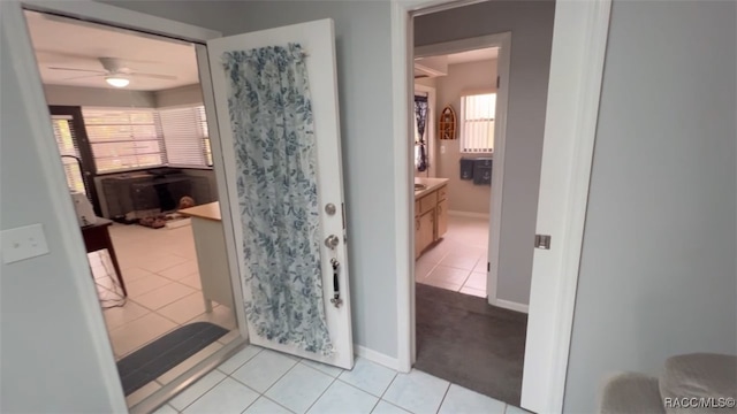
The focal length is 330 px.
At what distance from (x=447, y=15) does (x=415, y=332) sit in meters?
2.22

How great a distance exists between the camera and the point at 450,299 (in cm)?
283

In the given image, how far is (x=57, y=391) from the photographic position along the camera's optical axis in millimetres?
1439

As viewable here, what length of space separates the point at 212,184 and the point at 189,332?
166 inches

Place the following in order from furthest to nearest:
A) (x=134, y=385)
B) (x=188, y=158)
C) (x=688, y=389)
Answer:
(x=188, y=158)
(x=134, y=385)
(x=688, y=389)

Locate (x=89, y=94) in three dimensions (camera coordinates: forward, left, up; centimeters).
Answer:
(523, 440, 177)

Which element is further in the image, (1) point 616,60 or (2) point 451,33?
(2) point 451,33

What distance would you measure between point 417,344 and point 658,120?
69.8 inches

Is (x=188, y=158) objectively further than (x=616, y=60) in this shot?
Yes

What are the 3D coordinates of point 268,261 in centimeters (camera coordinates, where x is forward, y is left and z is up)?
(200, 60, -33)

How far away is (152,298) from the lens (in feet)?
10.0

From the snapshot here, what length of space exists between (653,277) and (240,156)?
2.02m

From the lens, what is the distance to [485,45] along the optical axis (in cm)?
230

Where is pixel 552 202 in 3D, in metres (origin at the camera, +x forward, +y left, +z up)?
(1.36, -0.75, 0.02)

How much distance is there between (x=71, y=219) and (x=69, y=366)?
659mm

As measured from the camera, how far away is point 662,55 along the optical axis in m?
1.10

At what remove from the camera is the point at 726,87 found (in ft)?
3.40

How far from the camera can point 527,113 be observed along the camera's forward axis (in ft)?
7.43

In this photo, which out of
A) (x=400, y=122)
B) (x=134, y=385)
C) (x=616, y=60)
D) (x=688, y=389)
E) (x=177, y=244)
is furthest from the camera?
(x=177, y=244)

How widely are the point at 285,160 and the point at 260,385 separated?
1325 millimetres

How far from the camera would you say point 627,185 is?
1.22 meters

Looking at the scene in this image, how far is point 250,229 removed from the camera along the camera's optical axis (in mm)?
2014
